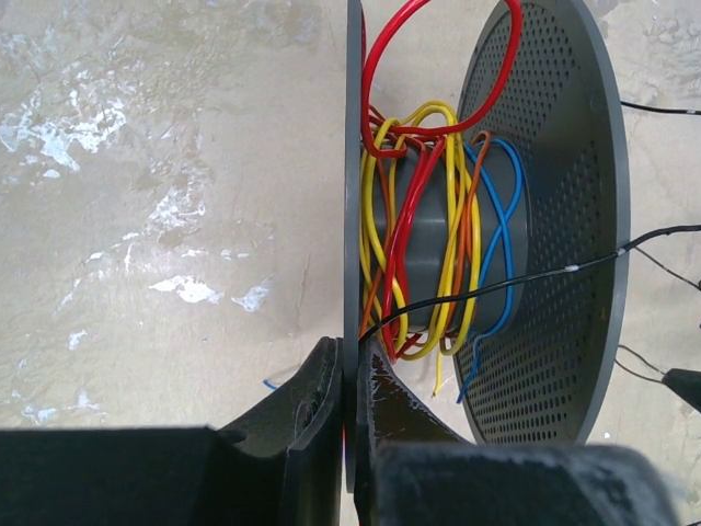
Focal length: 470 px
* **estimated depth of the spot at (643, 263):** 359 mm
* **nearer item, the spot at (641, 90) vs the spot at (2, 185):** the spot at (2, 185)
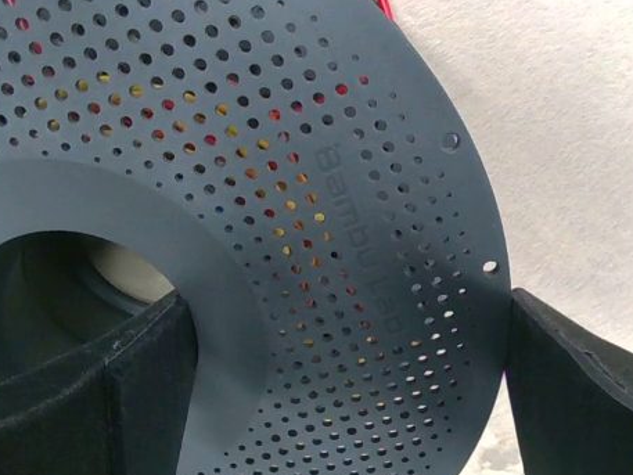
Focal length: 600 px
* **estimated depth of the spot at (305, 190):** 123 mm
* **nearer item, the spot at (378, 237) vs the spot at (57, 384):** the spot at (57, 384)
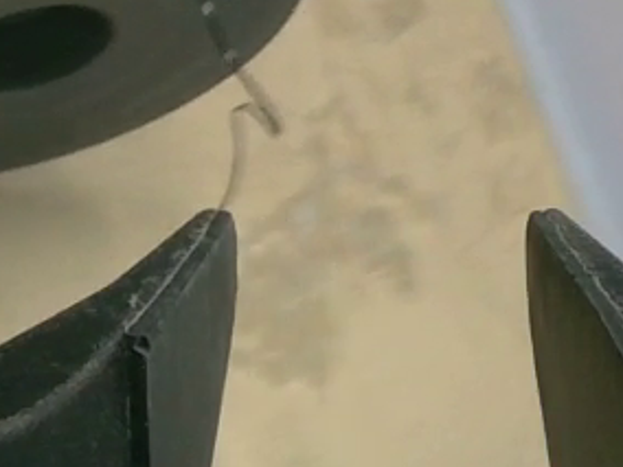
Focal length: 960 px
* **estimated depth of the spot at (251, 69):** 525 mm
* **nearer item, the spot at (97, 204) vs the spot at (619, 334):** the spot at (619, 334)
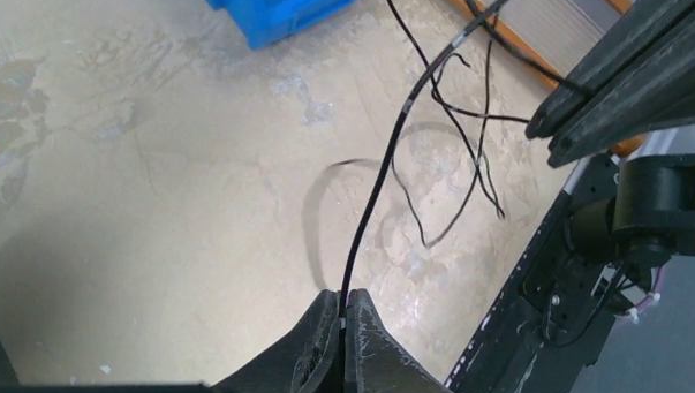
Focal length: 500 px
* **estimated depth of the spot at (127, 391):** 35 mm
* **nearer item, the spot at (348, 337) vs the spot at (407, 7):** the spot at (348, 337)
